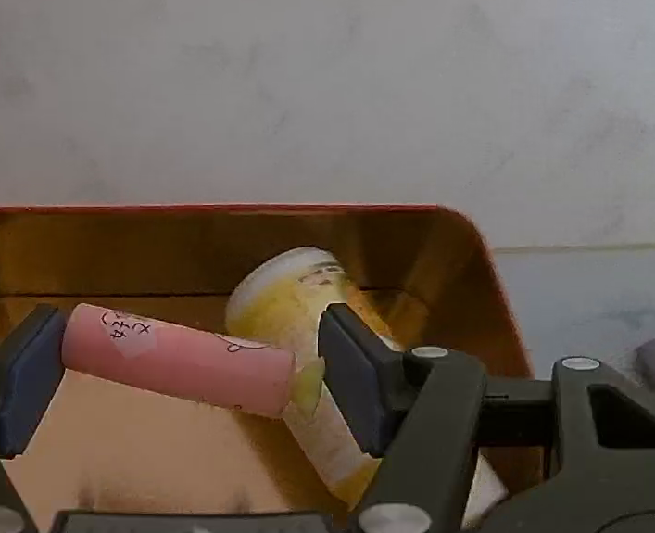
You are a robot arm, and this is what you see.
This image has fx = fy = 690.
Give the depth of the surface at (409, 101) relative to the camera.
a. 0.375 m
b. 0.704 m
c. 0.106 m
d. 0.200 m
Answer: a
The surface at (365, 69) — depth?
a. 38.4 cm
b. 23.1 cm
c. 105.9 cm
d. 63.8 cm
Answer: a
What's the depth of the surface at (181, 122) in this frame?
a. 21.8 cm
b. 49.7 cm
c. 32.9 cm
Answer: c
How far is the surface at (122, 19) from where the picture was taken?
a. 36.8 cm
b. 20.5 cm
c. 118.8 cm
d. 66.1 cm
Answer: a
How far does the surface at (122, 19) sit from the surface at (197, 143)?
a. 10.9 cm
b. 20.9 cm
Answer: a
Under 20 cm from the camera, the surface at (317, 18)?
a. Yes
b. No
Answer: b
